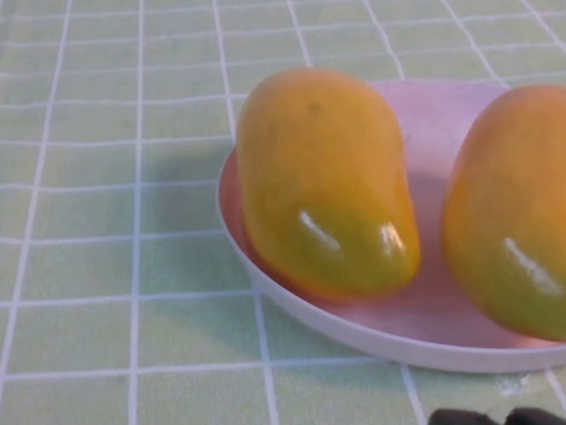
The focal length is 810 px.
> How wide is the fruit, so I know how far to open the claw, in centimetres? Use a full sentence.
In reality, the fruit is 6.0 centimeters wide.
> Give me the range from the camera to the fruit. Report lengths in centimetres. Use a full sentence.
Measured from the camera, the fruit is 28.3 centimeters away.
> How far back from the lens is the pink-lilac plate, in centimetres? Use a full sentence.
By my estimate, the pink-lilac plate is 27.4 centimeters from the camera.
